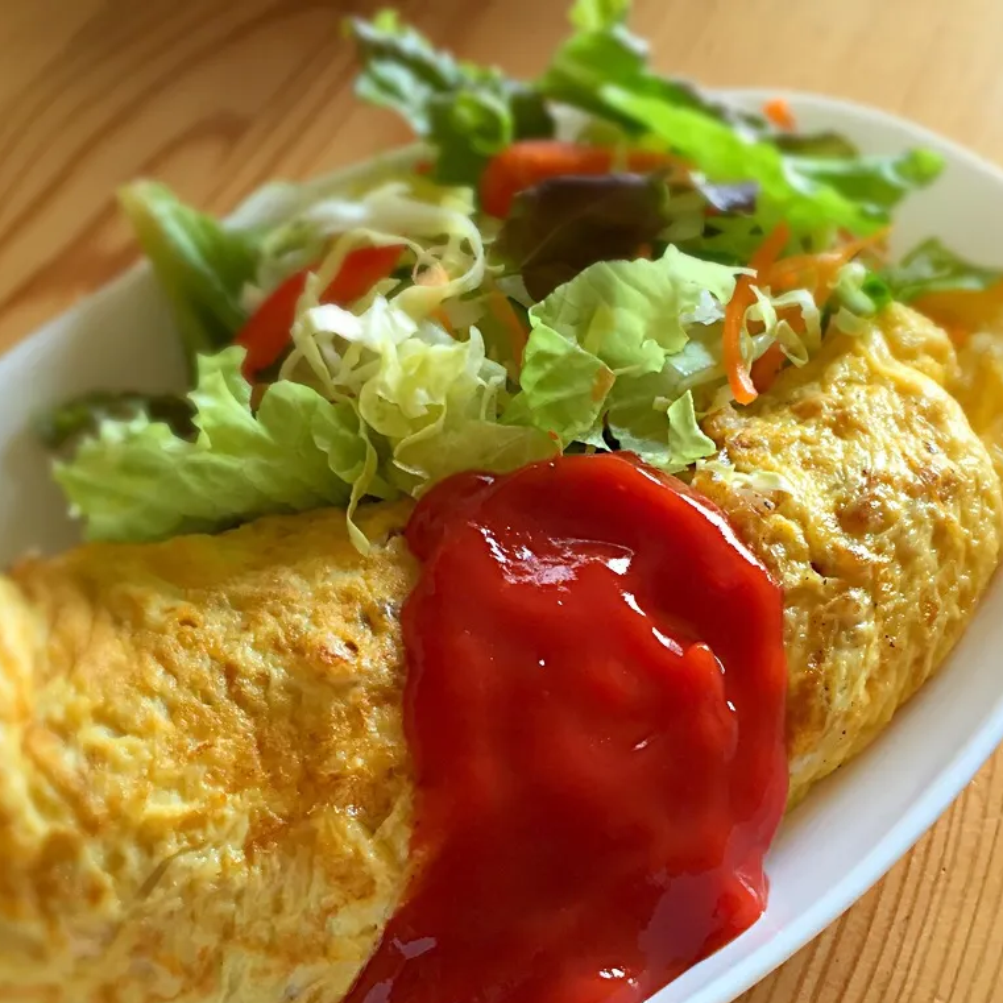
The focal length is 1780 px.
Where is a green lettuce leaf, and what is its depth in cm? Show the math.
Location: (220, 460)
Edges: (62, 487), (365, 436)
Size in pixels = sqrt((365 - 62)**2 + (487 - 436)**2) = 307 px
Physical size ~ 5.0 cm
Distance from the camera = focal length * physical size / size in pixels = 1780 * 5.0 / 307 = 29.0 cm
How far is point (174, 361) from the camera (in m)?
0.350
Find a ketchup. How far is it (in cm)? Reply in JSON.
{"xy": [568, 765], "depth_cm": 26.7}
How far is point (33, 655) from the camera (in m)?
0.266
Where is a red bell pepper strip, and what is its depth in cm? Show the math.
Location: (289, 294)
Edges: (237, 345), (402, 247)
Size in pixels = sqrt((402 - 237)**2 + (345 - 247)**2) = 192 px
Physical size ~ 3.6 cm
Distance from the camera = focal length * physical size / size in pixels = 1780 * 3.6 / 192 = 33.4 cm
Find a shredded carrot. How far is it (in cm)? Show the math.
Location: (740, 314)
Edges: (733, 397), (779, 224)
Size in pixels = sqrt((779 - 733)**2 + (397 - 224)**2) = 179 px
Physical size ~ 3.1 cm
Distance from the camera = focal length * physical size / size in pixels = 1780 * 3.1 / 179 = 30.8 cm
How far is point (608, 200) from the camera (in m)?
0.330
